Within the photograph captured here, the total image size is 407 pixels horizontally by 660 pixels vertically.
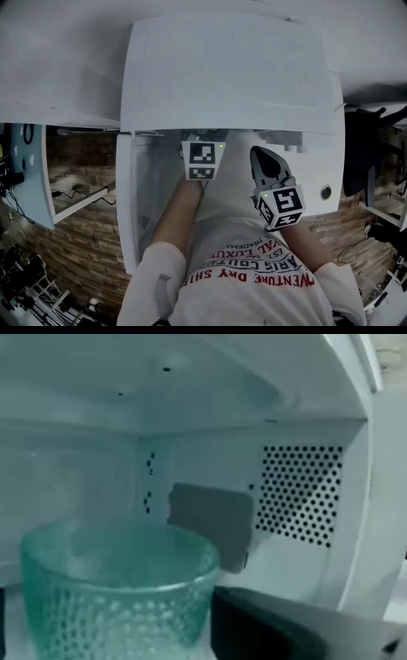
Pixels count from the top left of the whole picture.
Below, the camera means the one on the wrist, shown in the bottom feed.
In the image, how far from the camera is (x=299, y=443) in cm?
15.7

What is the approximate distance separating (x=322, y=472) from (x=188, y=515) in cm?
13.1

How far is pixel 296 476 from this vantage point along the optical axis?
161mm

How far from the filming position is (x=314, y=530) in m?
0.152

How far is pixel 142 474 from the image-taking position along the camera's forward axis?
290 mm

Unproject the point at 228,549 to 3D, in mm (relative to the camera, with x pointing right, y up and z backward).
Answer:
(23, -45, -200)

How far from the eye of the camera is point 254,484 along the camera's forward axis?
184mm

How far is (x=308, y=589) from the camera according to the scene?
153 mm

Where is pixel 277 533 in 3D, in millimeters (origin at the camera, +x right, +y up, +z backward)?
(54, -26, -171)

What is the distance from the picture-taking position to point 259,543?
18.0cm

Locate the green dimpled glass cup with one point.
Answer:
(120, 614)

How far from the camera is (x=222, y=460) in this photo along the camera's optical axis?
0.674 ft
